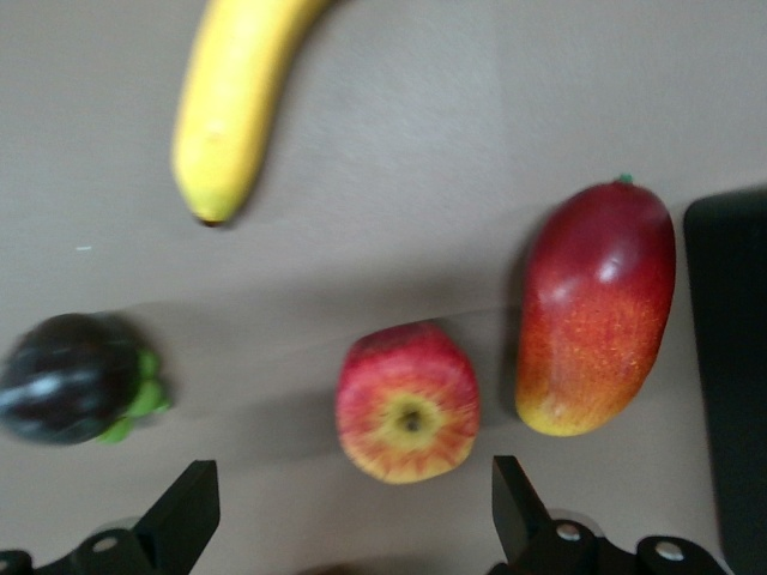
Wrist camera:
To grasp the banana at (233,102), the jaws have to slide left.
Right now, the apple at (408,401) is 3.8 centimeters from the gripper tips.
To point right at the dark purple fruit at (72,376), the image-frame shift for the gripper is up.
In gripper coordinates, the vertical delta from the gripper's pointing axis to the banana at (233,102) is 13.9 centimeters up.
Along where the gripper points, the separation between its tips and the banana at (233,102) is 4.3 centimeters.
